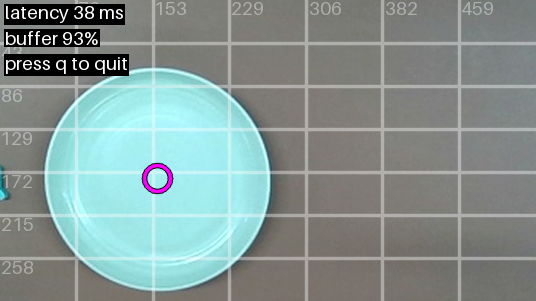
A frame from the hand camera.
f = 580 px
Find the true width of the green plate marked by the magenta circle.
201 mm

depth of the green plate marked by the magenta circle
525 mm

